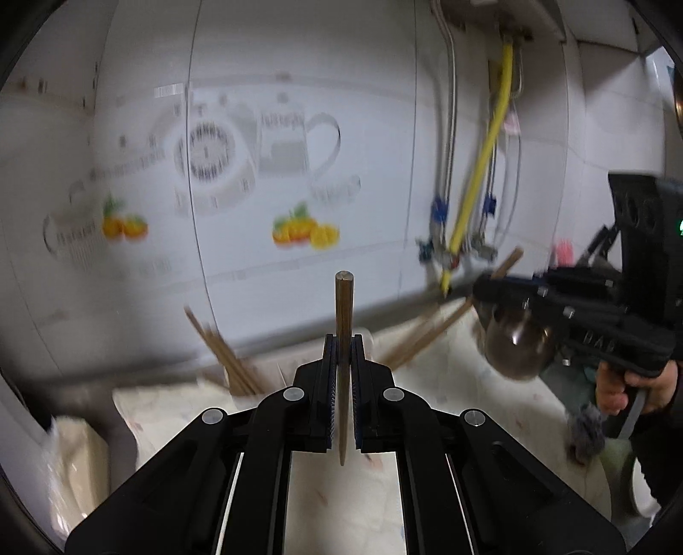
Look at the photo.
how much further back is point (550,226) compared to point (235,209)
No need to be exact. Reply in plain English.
16 centimetres farther.
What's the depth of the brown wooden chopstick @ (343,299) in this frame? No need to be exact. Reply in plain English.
Maybe 11 centimetres.
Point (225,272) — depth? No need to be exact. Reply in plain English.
Its depth is about 32 centimetres.
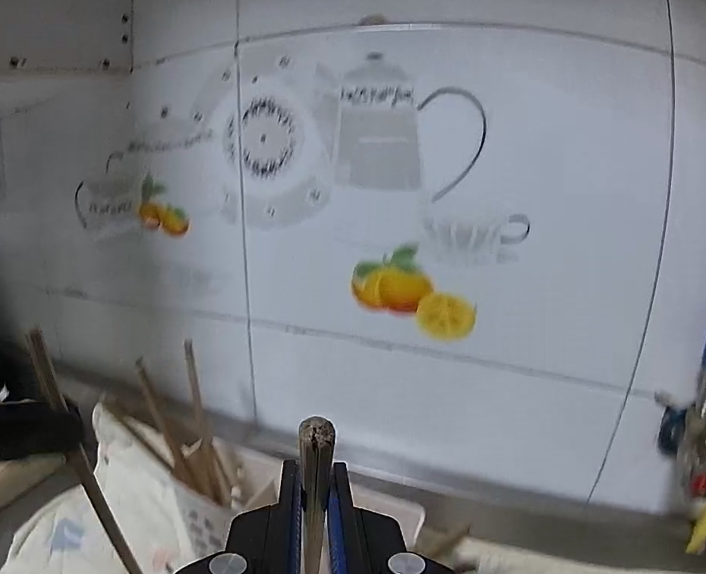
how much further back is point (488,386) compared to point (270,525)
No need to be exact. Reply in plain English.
27 centimetres farther.
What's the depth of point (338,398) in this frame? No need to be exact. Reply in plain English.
Maybe 41 centimetres.
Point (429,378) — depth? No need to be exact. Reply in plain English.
Its depth is about 37 centimetres.
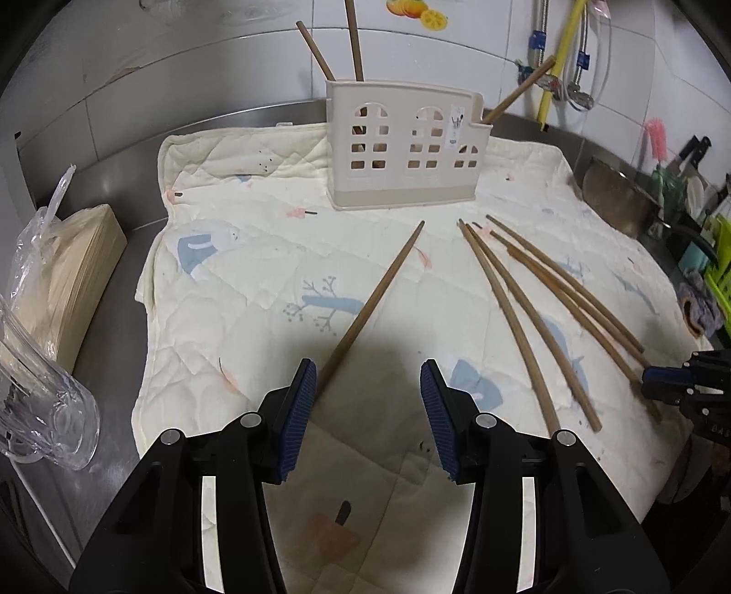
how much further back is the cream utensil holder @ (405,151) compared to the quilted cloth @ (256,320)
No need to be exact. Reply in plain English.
7 centimetres farther.
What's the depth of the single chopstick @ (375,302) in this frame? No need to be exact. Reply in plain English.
Maybe 21 centimetres.
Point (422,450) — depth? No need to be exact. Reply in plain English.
Its depth is about 13 centimetres.
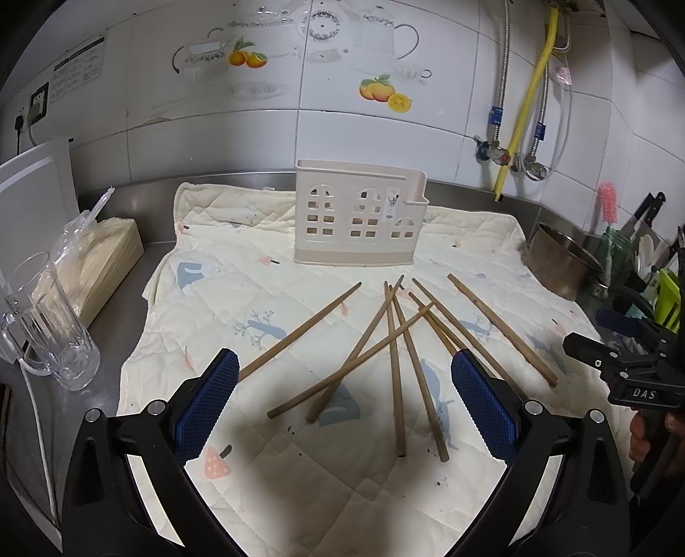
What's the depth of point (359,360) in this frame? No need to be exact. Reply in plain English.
Maybe 25 centimetres.
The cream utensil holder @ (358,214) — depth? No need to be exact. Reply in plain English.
Its depth is about 35 centimetres.
